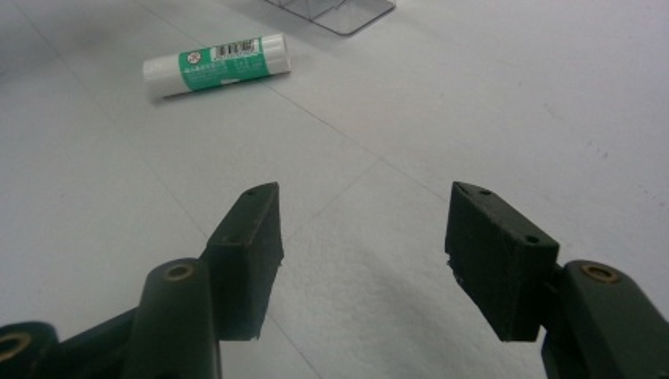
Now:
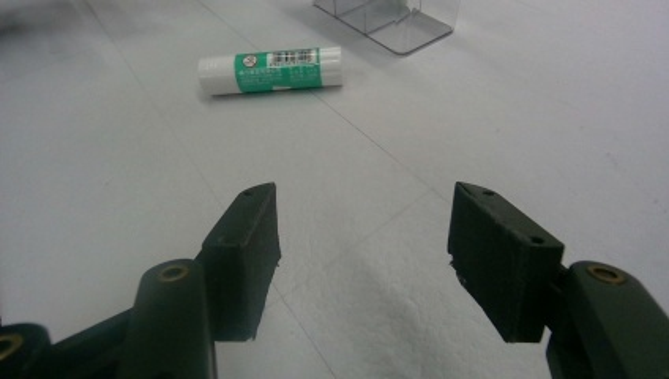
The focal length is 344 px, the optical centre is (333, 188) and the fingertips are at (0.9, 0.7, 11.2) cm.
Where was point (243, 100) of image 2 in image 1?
[193, 97]
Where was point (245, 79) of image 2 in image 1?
[192, 77]
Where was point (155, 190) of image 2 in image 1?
[112, 195]
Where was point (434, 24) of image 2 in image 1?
[376, 2]
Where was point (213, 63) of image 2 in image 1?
[158, 64]
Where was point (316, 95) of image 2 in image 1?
[264, 84]
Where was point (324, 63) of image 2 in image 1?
[267, 51]
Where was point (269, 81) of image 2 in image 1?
[215, 75]
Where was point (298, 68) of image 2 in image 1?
[243, 59]
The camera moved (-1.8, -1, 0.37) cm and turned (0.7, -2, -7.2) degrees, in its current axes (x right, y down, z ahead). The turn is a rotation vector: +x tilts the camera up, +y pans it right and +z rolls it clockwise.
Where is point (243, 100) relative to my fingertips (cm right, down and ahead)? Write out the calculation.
Same point in image 1: (193, 97)
Lens distortion: small
Without the rotation = (193, 97) rotated by (-0.7, 2, 7.2) degrees = (219, 87)
Disparity in x = 219 - 243 = -24 px
Pixels from centre = 219 - 333 = -114 px
Depth = (focal length · move right - pixels from centre · move ahead) / disparity = (344 · (-1.8) - (-114) · 0.37) / (-24) = (-619.2 - (-42.18)) / (-24) = -577.02 / (-24) = 24.0 cm
Right of the camera = (x - centre x) · depth / focal length = (243 - 333) · 24.0 / 344 = -6.3 cm
Down from the camera = (y - centre y) · depth / focal length = (100 - 188) · 24.0 / 344 = -6.1 cm
Offset = (right, down, depth) - fingertips = (-6.3, -6.1, 24.0) - (0.9, 0.7, 11.2) = (-7.2, -6.8, 12.8) cm
Is that point where the fingertips would close? no
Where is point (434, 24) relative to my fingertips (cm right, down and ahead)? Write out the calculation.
Same point in image 1: (376, 2)
Lens distortion: small
Without the rotation = (376, 2) rotated by (-0.7, 2, 7.2) degrees = (411, 14)
Disparity in x = 411 - 434 = -23 px
Pixels from centre = 411 - 333 = 78 px
Depth = (focal length · move right - pixels from centre · move ahead) / disparity = (344 · (-1.8) - 78 · 0.37) / (-23) = (-619.2 - 28.86) / (-23) = -648.06 / (-23) = 28.2 cm
Right of the camera ≈ 8.3 cm
Down from the camera ≈ -13.6 cm
Offset = (right, down, depth) - fingertips = (8.3, -13.6, 28.2) - (0.9, 0.7, 11.2) = (7.4, -14.3, 17.0) cm
Is that point where the fingertips would close? no
